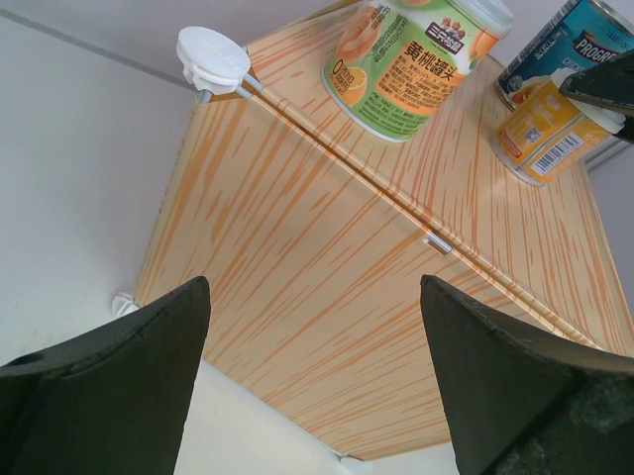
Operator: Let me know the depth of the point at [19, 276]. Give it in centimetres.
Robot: 37.3
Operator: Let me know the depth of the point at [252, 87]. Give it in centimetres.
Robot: 19.4
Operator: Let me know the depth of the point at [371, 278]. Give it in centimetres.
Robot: 24.3
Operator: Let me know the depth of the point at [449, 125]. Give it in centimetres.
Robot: 30.8
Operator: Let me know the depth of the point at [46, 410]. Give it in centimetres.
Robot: 6.0
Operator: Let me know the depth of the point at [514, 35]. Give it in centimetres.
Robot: 62.5
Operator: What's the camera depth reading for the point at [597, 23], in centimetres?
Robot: 35.3
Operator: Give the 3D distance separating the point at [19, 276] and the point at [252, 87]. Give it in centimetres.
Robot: 33.6
